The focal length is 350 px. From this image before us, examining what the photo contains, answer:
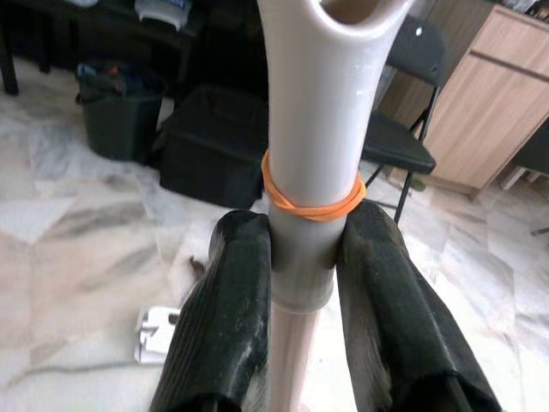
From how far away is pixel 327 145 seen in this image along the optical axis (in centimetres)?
6.8

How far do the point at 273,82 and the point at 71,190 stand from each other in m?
1.14

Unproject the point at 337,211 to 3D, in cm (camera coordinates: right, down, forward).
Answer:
(1.3, 0.2, 7.7)

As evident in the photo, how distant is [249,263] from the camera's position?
0.07 m

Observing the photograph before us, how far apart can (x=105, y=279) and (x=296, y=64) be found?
0.94 meters

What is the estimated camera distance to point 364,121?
0.221 ft

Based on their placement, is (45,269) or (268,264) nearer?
(268,264)

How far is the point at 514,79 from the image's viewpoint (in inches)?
57.57

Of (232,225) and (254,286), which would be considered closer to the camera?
(254,286)

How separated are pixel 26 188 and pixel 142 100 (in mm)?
410

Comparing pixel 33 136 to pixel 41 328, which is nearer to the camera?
pixel 41 328

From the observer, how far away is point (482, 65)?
1420 millimetres

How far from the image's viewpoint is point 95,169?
1121mm

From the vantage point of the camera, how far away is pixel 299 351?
0.410 feet

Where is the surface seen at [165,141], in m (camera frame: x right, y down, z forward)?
(-0.340, -0.189, 1.050)

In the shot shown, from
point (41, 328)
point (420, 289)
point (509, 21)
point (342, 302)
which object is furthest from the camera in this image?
point (509, 21)

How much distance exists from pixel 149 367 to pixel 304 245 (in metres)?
0.80

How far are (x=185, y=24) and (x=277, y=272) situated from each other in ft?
4.06

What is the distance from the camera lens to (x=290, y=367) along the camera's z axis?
0.13 metres

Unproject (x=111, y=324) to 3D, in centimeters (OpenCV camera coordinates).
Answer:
(-38.1, 27.4, 79.6)

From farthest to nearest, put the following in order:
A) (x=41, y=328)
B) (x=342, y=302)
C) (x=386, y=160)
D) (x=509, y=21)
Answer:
1. (x=509, y=21)
2. (x=386, y=160)
3. (x=41, y=328)
4. (x=342, y=302)

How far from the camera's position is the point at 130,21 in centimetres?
108.4

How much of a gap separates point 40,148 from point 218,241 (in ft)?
4.21
